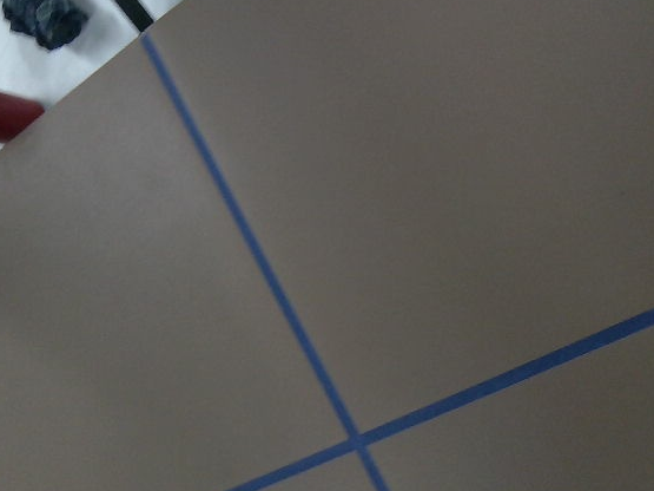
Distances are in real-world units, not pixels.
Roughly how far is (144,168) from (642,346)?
411mm

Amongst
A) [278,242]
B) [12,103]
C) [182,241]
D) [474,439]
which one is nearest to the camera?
[474,439]

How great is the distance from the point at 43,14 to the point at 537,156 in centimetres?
52.9

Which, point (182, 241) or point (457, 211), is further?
point (182, 241)

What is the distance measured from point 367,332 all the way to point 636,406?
18.8 cm

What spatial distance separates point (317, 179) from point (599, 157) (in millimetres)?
200

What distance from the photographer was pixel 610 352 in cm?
36.7

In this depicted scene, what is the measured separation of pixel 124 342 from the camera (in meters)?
0.50

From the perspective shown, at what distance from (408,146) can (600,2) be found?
15.6 cm

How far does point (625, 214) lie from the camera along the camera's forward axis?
0.36 metres

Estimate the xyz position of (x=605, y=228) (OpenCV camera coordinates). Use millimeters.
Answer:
(185, -11, 365)

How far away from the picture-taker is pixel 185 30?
18.27 inches

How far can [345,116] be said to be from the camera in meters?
0.42

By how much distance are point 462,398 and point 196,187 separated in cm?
27.2

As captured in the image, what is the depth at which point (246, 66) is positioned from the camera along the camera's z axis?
0.45 m

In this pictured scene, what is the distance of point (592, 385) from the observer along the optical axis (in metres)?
0.37

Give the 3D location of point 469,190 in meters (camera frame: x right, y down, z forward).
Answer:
(0.102, -0.039, 0.393)

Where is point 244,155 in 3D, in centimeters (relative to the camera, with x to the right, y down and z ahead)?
(-6.8, -7.4, 45.0)

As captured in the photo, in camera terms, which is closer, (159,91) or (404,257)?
(404,257)

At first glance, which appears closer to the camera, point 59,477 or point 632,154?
point 632,154

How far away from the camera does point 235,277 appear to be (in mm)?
457

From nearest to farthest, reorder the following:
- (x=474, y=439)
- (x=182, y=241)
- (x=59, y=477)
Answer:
(x=474, y=439)
(x=182, y=241)
(x=59, y=477)

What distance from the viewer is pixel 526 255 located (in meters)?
0.38
